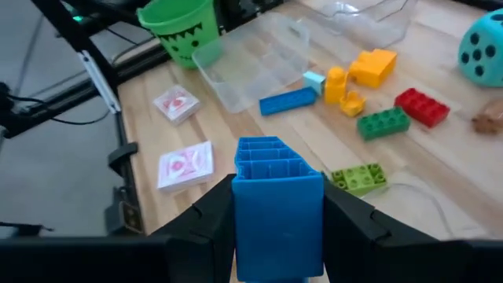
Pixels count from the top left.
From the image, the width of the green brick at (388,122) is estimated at 3.5 centimetres.
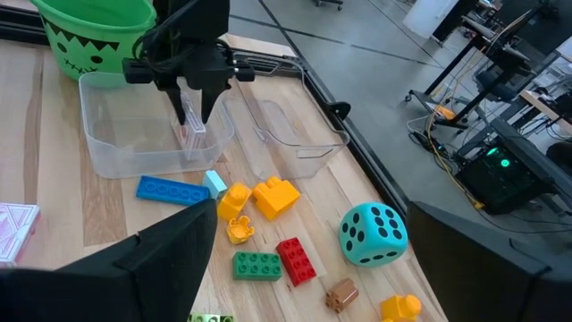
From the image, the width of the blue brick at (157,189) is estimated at 3.4 centimetres.
